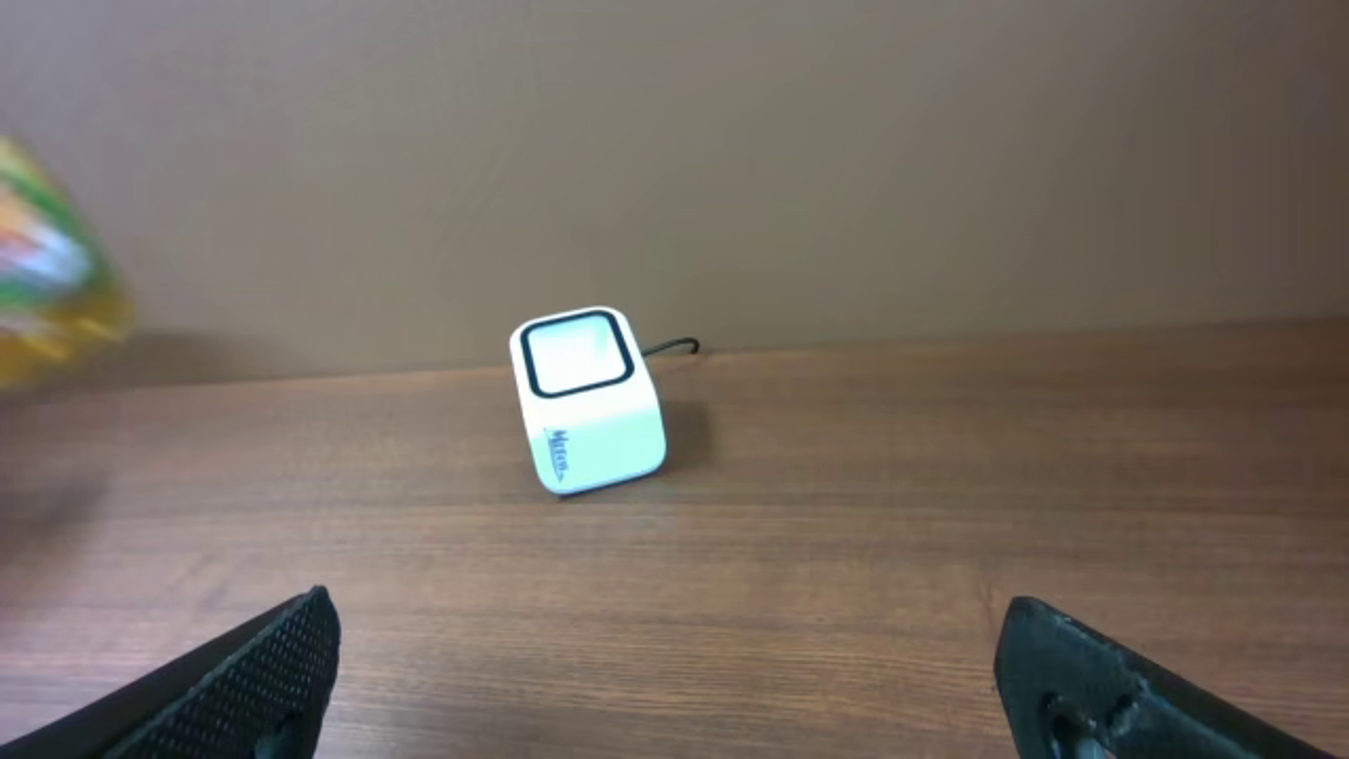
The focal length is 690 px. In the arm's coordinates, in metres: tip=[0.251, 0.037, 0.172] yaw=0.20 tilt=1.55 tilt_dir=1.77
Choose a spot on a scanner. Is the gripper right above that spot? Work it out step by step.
Scanner: pixel (587, 401)
Spot straight below the gripper: below the picture
Gap right in the picture ≈ -0.071 m
Gap up in the picture ≈ 0.331 m
Picture right, in the arm's axes = (cos(yaw), sin(yaw)) = (cos(0.20), sin(0.20)) = (0.980, 0.199)
Picture up, in the arm's axes = (-sin(yaw), cos(yaw)) = (-0.199, 0.980)
Move = gap right * picture right + gap up * picture up = -0.071 * (0.980, 0.199) + 0.331 * (-0.199, 0.980) = (-0.135, 0.310) m
Target = tip + move = (0.251, 0.037) + (-0.135, 0.310) = (0.116, 0.347) m
Distance to move = sqrt((-0.135)^2 + 0.310^2) = 0.338 m
Lined up (within 0.02 m)? 0.338 >= 0.02, so no
